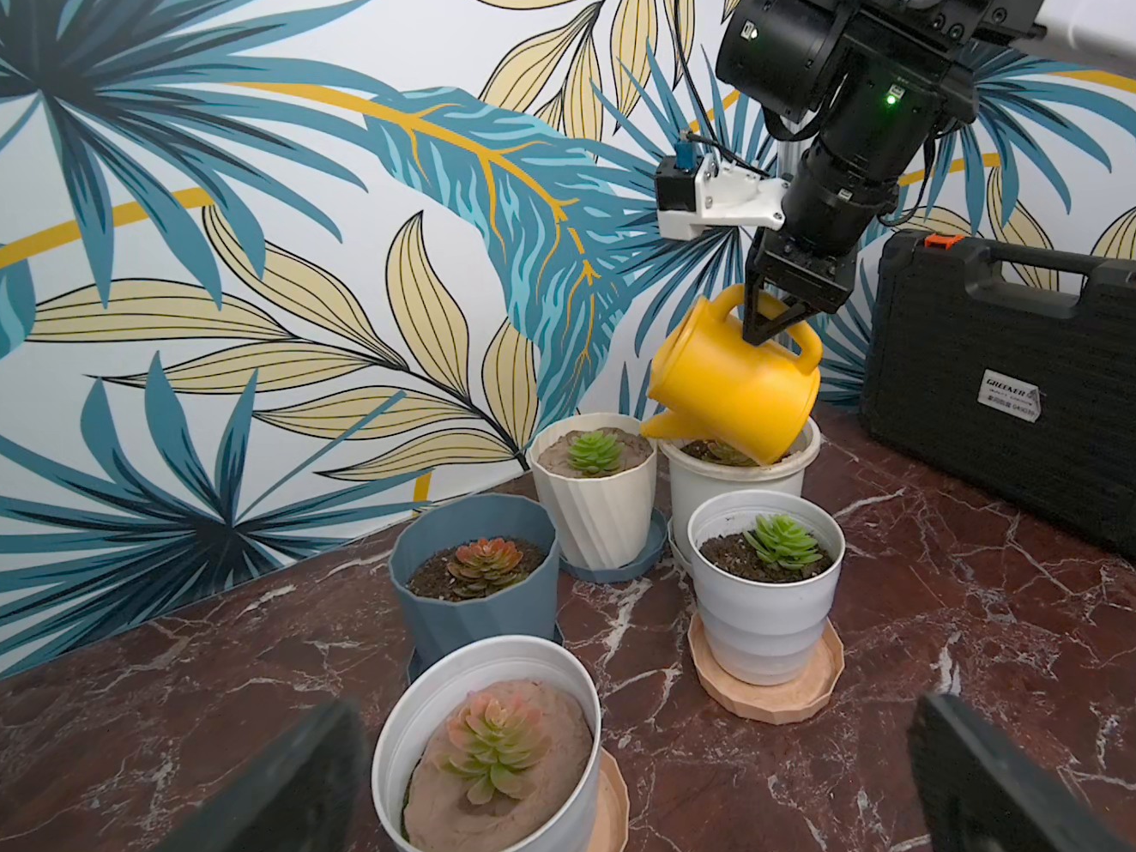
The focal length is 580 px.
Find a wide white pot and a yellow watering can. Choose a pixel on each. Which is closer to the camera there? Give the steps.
Wide white pot: pixel (701, 478), depth ~ 55.2 cm
Yellow watering can: pixel (735, 392), depth ~ 45.7 cm
Compare the depths: 45.7 < 55.2
Closer: yellow watering can
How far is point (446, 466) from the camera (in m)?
0.771
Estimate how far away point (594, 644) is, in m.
0.543
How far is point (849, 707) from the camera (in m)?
0.480
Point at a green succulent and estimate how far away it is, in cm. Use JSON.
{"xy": [782, 542], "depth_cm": 48.6}
